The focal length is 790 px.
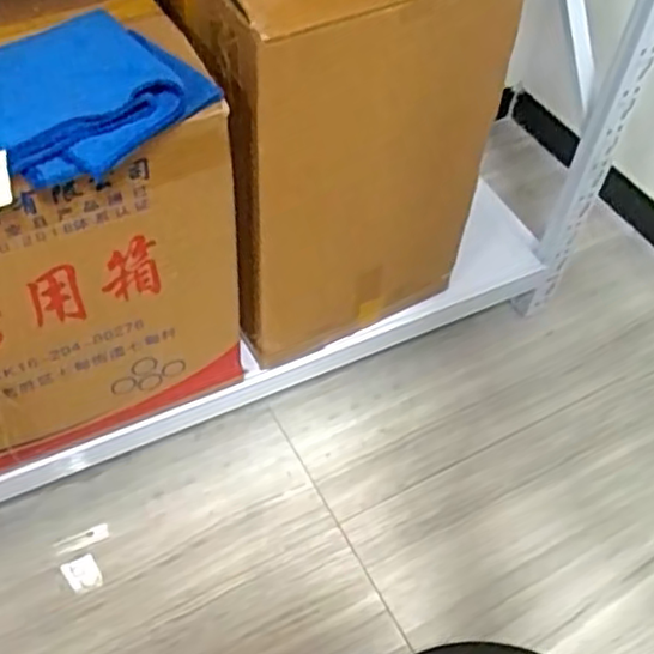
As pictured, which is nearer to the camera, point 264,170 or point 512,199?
point 264,170

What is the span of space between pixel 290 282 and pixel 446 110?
269 millimetres

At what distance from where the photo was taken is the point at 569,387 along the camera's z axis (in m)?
1.280

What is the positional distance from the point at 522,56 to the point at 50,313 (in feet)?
3.859

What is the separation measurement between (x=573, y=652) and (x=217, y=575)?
0.464m

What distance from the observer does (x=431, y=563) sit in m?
1.096

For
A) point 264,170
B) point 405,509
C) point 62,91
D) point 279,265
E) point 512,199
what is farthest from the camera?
point 512,199

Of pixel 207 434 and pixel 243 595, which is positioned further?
pixel 207 434

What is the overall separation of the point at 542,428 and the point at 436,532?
247 mm

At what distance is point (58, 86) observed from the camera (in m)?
0.686

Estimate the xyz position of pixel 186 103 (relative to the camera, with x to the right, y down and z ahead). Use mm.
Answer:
(-121, -192, 673)

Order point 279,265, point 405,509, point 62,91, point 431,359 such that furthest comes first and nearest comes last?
point 431,359, point 405,509, point 279,265, point 62,91

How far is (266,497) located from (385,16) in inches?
26.92

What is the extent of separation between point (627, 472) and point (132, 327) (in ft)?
2.524

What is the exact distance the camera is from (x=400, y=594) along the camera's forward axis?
3.491 feet

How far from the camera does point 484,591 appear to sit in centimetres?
108.0

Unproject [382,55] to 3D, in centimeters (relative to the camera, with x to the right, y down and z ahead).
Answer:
(5.4, -26.1, 75.5)

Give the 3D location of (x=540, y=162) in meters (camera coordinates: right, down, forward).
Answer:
(0.429, -0.331, 1.592)

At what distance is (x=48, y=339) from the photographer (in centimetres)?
82.3

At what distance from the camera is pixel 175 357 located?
0.961 metres

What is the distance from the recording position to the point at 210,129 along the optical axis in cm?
71.5

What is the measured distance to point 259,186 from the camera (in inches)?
32.13

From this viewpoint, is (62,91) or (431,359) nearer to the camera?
(62,91)
